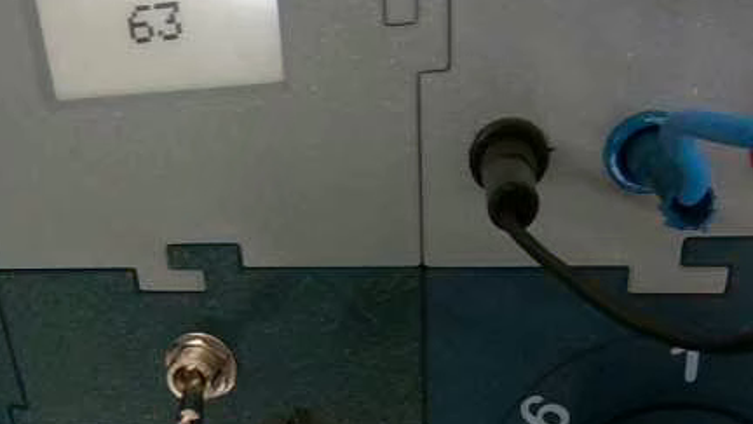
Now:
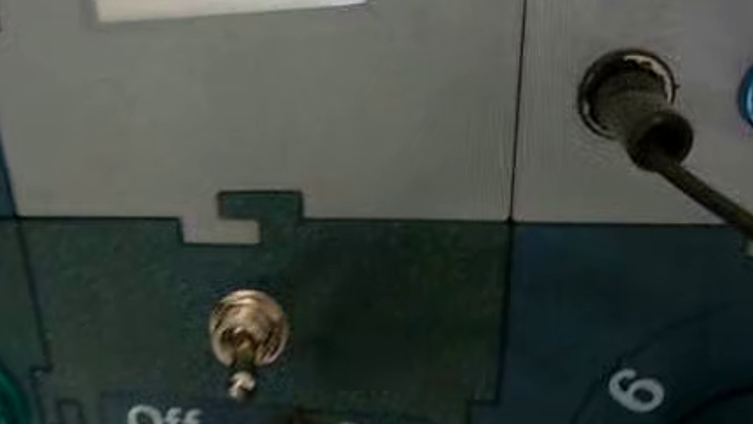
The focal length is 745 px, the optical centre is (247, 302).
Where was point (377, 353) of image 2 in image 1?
[315, 386]
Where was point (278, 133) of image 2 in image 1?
[216, 194]
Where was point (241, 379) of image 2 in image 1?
[188, 414]
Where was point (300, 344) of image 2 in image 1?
[246, 379]
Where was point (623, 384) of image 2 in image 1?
[532, 409]
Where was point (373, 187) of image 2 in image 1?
[302, 239]
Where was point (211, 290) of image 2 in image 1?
[165, 333]
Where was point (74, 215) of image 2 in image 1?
[41, 268]
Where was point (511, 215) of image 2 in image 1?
[423, 261]
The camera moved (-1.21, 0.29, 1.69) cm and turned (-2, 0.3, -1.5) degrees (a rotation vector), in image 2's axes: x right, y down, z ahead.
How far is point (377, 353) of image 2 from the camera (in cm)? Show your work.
Match in image 1: (315, 386)
Lens distortion: small
Without the rotation = (315, 386) rotated by (2, -0.3, 1.5) degrees = (309, 361)
Parallax in x = 309 - 377 = -68 px
Pixels from centre = 309 - 247 = 62 px
Depth = (focal length * move right - pixels from centre * move ahead) / parallax = (745 * (-1.21) - 62 * 1.69) / (-68) = (-901.45 - 104.78) / (-68) = -1006.23 / (-68) = 14.8 cm
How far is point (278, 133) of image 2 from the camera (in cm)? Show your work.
Match in image 1: (216, 194)
Lens distortion: small
Without the rotation = (216, 194) rotated by (2, -0.3, 1.5) degrees = (215, 166)
Parallax in x = 215 - 278 = -63 px
Pixels from centre = 215 - 247 = -32 px
Depth = (focal length * move right - pixels from centre * move ahead) / parallax = (745 * (-1.21) - (-32) * 1.69) / (-63) = (-901.45 - (-54.08)) / (-63) = -847.37 / (-63) = 13.5 cm
